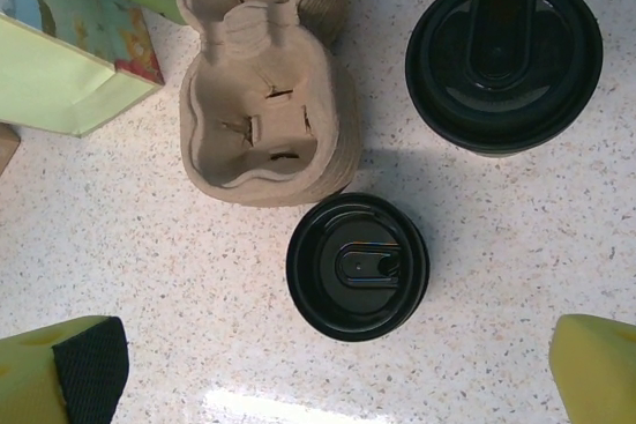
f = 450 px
<question>If both were identical tools, which would look smaller to this wrist camera, the takeout coffee at <503, 61> or the brown cup carrier at <266, 108>?</question>
<answer>the brown cup carrier</answer>
<question>Is `depth(the takeout coffee at <503, 61>) - depth(the brown cup carrier at <266, 108>)` negative or positive?</question>
<answer>negative</answer>
<question>Which side of the takeout coffee at <503, 61> is the midpoint between the brown cup carrier at <266, 108> and the takeout coffee at <503, 61>, right or left?</question>
<answer>left</answer>
<question>On a mirror-reversed display of this view, which side of the takeout coffee at <503, 61> would the brown cup carrier at <266, 108> show up on, right or left?</question>
<answer>right</answer>
